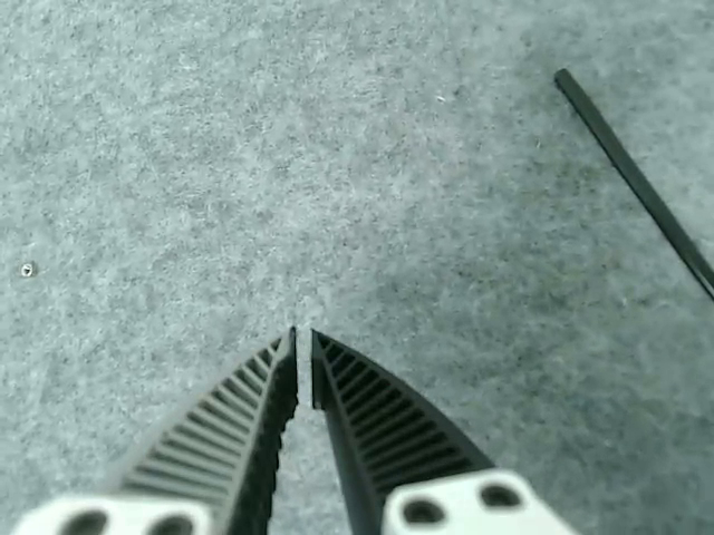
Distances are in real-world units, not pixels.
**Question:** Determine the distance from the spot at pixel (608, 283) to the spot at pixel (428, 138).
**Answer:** 7.7 cm

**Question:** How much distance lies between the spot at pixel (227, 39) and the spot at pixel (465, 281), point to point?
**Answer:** 14.0 cm

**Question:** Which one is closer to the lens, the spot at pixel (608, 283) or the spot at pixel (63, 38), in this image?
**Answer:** the spot at pixel (608, 283)

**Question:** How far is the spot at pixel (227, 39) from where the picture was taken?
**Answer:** 20.9 cm

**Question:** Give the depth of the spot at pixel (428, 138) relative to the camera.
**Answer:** 18.0 cm

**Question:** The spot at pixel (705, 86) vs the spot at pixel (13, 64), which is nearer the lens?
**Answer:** the spot at pixel (705, 86)

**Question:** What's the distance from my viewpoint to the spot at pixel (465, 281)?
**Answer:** 16.6 cm

